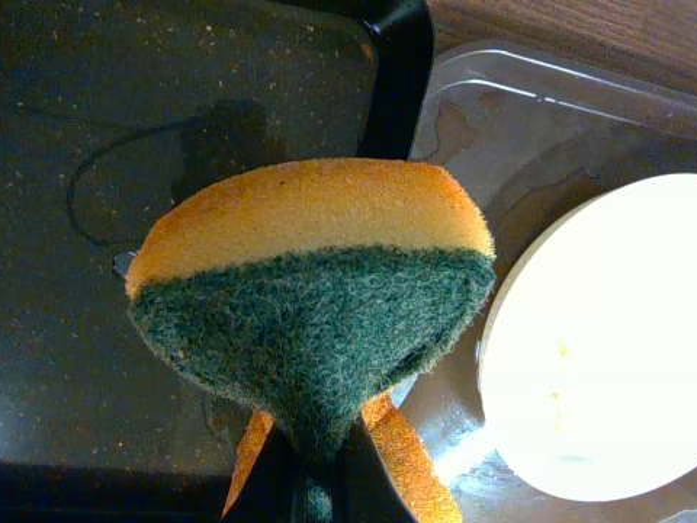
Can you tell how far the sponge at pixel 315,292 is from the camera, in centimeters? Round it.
7 cm.
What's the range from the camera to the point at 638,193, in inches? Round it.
9 in.
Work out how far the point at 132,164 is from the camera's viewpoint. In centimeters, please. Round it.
19 cm.
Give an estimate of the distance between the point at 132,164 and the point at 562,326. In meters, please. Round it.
0.23 m.
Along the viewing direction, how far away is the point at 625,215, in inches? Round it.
10 in.
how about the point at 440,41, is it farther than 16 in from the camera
No.
